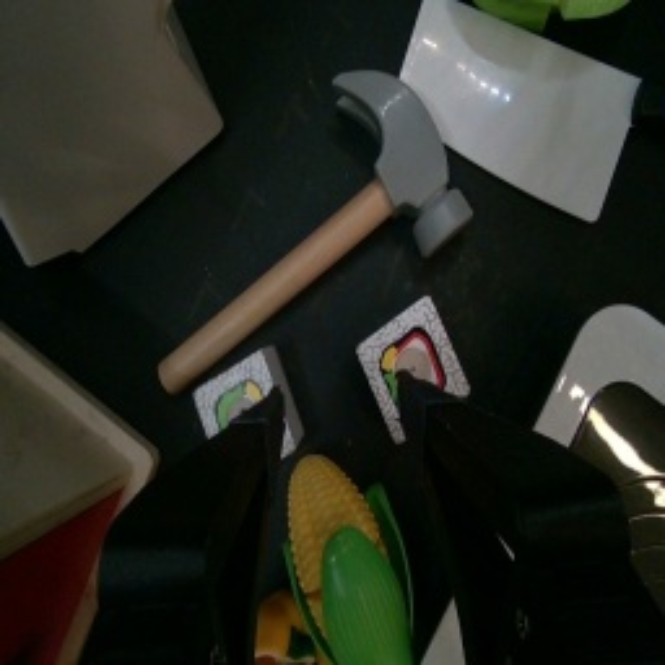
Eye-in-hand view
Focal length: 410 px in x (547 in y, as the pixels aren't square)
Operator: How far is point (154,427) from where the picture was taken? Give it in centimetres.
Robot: I'd estimate 21.0 cm.
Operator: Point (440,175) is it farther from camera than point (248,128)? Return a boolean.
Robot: false
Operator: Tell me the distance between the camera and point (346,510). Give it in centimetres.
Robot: 16.8 cm, roughly.
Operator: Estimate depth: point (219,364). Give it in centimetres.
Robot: Roughly 20.5 cm.
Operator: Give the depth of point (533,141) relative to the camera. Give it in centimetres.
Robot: About 18.7 cm from the camera.
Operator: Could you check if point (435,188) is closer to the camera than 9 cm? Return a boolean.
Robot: false
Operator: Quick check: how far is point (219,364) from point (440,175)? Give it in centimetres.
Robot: Around 12.4 cm, point to point.
